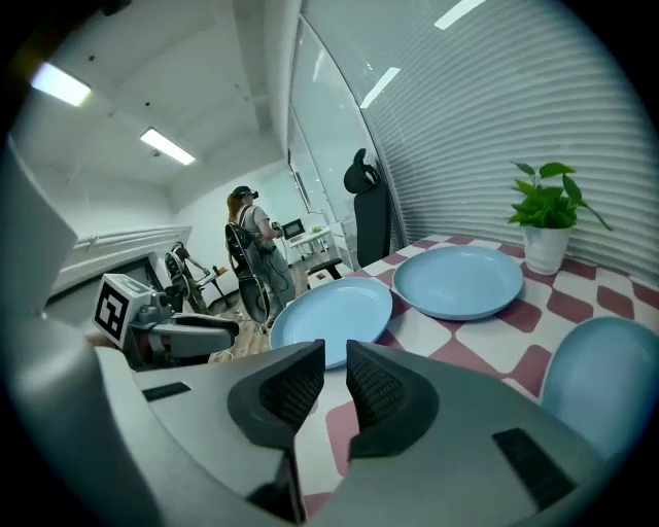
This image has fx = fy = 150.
Which one is less deep in the scene, the surface at column 435, row 160 or the surface at column 254, row 346?
Answer:
surface at column 435, row 160
Does the surface at column 236, row 145 lie farther from the camera than the surface at column 280, row 123?
Answer:
yep
Depth to the surface at column 223, row 162, please. Answer in centimeters. Digits only.
Answer:
283
How far off is the surface at column 196, row 255 from whoever took this picture in centimeters? Digits only.
Answer:
316
Measure how far the surface at column 280, row 123 and the surface at column 236, row 145 are from each other. Answer in centimeters. Digits only.
Answer:
160
